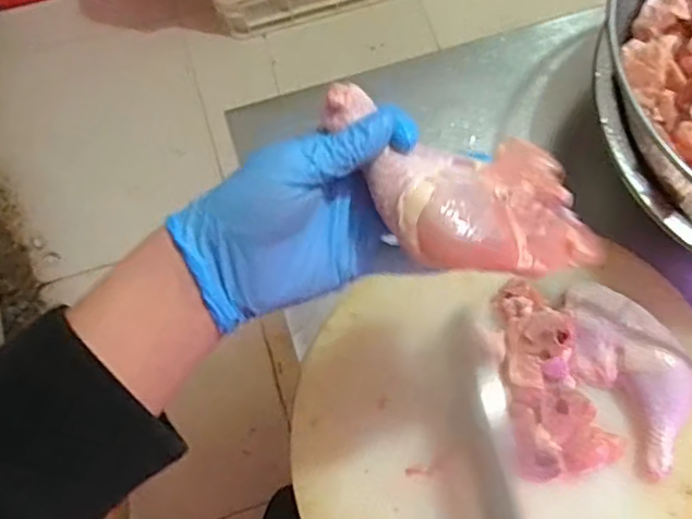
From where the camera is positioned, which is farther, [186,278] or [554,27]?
[554,27]

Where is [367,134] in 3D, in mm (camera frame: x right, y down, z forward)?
(14, -66, 356)

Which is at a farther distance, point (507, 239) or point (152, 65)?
point (152, 65)

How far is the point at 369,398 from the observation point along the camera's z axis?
0.621 m

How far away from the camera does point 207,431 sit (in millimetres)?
1407

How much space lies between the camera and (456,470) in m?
0.596

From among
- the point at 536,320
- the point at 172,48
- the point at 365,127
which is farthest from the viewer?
the point at 172,48

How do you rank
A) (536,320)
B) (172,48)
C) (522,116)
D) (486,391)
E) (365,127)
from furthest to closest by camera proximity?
(172,48), (522,116), (536,320), (486,391), (365,127)

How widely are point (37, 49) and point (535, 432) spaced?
151.3 centimetres

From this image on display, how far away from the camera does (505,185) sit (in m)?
0.368

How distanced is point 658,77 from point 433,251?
36.4 cm

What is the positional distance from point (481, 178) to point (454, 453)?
32.2cm

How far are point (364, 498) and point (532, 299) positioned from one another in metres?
0.235

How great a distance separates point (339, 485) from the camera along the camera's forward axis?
0.602 metres

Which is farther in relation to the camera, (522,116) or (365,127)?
(522,116)

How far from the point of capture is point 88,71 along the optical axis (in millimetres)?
1656

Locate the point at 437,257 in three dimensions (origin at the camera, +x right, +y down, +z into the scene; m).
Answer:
(0.051, -0.001, 0.357)

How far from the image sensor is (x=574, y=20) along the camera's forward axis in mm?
732

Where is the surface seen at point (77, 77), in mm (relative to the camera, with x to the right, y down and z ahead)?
(-592, -414, 1659)

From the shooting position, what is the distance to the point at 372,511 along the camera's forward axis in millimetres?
593

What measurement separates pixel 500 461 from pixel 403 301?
0.181m

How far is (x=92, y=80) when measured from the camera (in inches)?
65.60
